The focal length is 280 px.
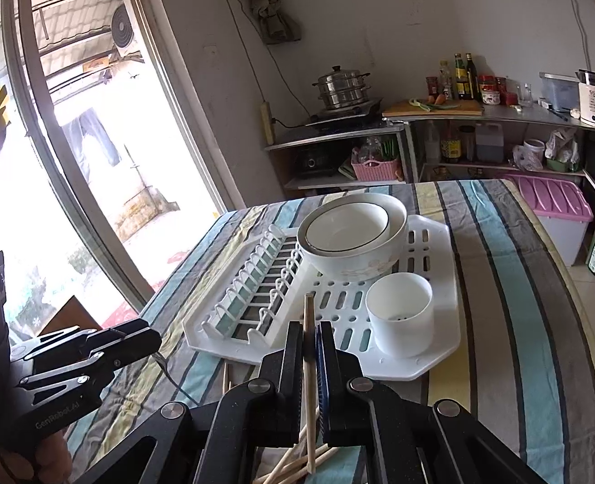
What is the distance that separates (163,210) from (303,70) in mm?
2895

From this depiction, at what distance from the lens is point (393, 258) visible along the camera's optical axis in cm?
33.2

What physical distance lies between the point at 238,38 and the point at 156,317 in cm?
141.9

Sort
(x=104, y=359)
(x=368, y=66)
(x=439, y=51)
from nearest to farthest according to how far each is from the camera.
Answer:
(x=104, y=359), (x=439, y=51), (x=368, y=66)

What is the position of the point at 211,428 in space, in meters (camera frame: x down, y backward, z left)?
(0.048, -0.058, 0.023)

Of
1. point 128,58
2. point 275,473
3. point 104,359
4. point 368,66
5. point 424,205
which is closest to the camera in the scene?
point 104,359

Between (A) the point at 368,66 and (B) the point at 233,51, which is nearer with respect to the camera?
(B) the point at 233,51

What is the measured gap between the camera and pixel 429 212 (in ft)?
1.528

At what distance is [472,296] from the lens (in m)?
0.295

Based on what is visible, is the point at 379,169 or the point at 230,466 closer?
the point at 230,466

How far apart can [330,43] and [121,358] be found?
1755 mm

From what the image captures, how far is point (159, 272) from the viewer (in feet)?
7.260

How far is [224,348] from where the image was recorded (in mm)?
347

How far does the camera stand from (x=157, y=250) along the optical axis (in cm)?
263.6

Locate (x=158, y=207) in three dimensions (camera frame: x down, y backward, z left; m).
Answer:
(-0.524, -3.645, 1.990)

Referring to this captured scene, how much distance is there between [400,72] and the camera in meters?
1.266

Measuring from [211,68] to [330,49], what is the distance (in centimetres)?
72.3

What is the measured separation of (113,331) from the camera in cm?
16.3

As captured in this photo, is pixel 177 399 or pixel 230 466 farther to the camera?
pixel 177 399

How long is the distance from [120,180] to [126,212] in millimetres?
772

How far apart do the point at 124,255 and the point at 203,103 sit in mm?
741

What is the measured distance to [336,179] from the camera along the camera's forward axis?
1.421 meters

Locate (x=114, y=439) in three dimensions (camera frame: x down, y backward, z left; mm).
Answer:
(278, -261, 270)
